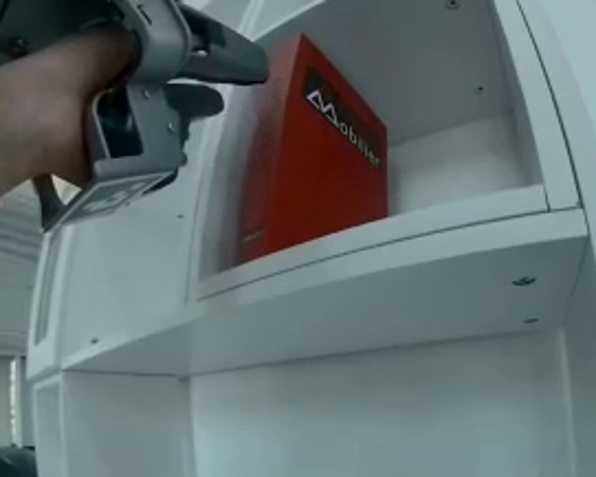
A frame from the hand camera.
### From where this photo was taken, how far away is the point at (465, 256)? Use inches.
5.9in.

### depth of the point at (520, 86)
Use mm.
171mm.

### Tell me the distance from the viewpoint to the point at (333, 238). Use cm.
20.3cm.

